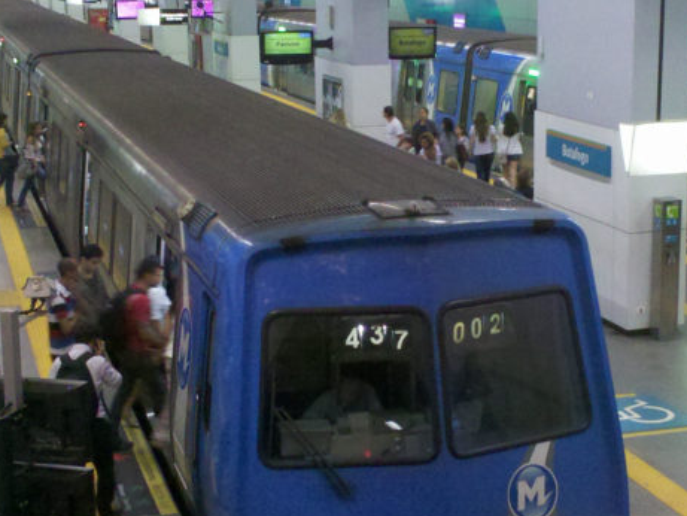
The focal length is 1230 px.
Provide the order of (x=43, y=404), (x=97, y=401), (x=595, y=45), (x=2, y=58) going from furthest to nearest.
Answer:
1. (x=2, y=58)
2. (x=595, y=45)
3. (x=97, y=401)
4. (x=43, y=404)

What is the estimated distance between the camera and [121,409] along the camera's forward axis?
786 centimetres

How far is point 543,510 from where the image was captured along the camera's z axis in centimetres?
608

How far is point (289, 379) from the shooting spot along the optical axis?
5843 mm

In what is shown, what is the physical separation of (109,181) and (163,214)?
2701 millimetres

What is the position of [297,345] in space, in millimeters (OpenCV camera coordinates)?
(-217, 412, 5834)

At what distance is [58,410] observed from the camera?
484 cm

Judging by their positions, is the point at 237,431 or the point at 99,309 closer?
the point at 237,431

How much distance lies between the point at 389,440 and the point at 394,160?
271 cm

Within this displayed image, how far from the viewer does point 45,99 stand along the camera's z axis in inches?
613

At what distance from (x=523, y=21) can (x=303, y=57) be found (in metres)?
17.5

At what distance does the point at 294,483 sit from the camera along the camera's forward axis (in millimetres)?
5774

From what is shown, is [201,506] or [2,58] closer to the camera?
[201,506]

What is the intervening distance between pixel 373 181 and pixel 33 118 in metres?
11.5

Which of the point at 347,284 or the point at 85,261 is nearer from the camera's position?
the point at 347,284

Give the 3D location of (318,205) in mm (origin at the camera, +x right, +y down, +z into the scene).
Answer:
(-128, -270, 6310)

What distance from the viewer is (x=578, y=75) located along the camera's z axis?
1240cm

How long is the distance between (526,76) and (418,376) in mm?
13902

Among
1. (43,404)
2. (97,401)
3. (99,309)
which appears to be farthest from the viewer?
(99,309)

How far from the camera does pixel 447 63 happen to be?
2226 cm

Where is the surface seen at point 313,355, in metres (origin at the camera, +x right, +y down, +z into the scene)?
(-0.14, 0.46, 5.85)

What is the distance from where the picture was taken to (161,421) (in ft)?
24.9

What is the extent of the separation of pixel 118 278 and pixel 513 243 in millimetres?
4487
